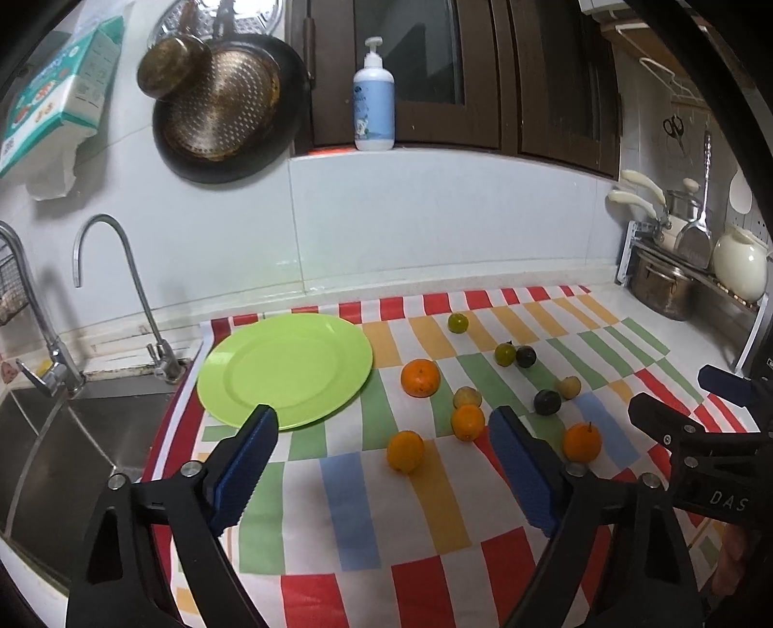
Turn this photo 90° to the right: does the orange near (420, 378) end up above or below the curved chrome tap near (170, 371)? below
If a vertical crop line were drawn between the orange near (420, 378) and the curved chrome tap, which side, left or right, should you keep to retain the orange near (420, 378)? right
